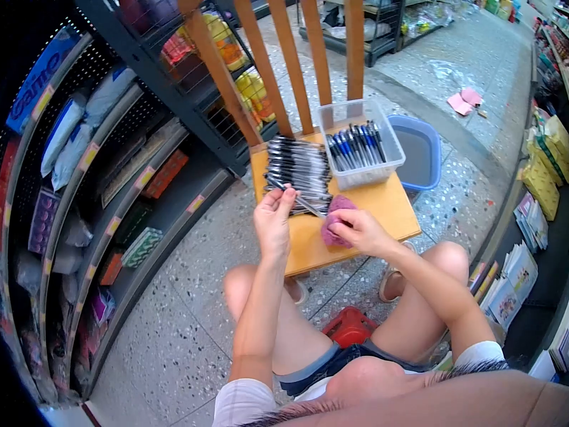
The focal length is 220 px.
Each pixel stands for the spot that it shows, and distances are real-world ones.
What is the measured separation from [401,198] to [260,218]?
34.4 cm

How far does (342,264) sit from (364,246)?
529 millimetres

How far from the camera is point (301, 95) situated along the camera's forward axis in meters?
0.460

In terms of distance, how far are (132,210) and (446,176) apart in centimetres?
152.9

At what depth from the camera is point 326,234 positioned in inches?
15.21

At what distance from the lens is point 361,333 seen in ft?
1.702

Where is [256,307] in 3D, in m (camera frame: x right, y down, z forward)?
(-0.052, 0.160, 0.351)

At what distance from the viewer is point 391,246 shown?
32.6 cm

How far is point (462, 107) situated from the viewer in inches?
32.81

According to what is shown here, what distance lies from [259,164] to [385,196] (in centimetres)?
33.5

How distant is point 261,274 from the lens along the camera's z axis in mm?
348

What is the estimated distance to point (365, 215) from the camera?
1.116 ft

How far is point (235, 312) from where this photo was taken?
41.1 centimetres

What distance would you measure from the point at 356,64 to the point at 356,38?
0.070 meters

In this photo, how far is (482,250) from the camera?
2.189ft

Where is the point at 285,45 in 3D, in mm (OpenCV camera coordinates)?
(-11, -341, 348)

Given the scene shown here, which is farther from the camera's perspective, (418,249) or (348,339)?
(418,249)

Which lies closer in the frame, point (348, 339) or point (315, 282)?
point (348, 339)

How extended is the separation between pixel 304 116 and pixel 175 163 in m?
0.680

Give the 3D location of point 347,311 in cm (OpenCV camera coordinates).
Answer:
(22.1, 36.1, 71.8)
